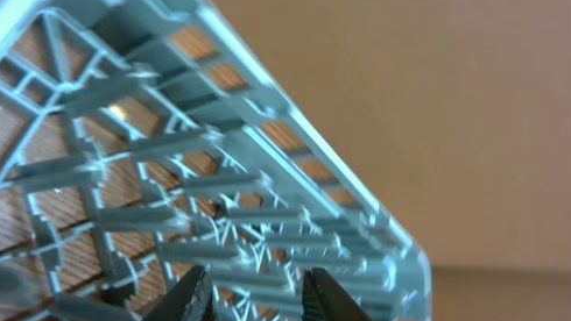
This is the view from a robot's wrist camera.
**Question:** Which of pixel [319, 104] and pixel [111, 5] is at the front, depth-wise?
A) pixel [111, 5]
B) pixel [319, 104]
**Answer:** A)

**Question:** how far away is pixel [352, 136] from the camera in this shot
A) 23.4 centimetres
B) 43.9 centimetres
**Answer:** B)

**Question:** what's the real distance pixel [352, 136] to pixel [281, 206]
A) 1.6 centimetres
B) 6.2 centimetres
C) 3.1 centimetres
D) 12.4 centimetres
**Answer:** D)

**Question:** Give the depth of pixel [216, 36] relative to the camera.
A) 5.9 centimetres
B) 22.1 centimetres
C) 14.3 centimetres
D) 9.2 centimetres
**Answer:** B)

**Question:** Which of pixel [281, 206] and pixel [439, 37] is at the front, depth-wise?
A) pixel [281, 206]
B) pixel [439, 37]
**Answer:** B)

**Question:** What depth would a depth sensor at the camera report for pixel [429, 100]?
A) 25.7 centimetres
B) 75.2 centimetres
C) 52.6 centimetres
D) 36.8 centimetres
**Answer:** D)

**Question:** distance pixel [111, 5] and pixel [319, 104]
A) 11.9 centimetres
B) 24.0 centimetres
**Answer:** B)

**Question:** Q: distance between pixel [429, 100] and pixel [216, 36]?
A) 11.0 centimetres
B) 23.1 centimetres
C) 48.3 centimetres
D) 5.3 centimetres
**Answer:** B)

